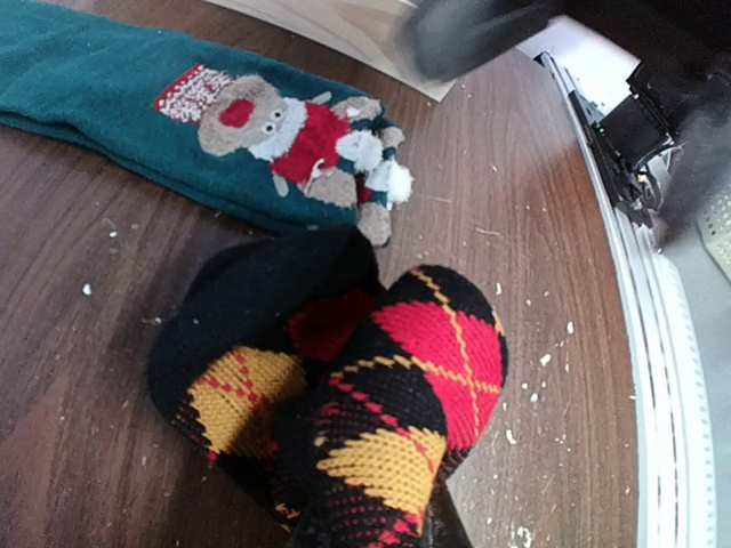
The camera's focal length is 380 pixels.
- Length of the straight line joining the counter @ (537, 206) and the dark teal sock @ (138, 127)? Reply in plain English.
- Straight-line distance, the counter @ (537, 206) to the dark teal sock @ (138, 127): 0.220 m.
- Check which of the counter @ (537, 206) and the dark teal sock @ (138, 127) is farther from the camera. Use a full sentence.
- For the counter @ (537, 206) versus the dark teal sock @ (138, 127), the deeper object is the counter.
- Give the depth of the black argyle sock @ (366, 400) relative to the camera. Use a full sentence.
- In this image, the depth of the black argyle sock @ (366, 400) is roughly 0.077 m.
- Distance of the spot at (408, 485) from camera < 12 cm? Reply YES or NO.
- YES.
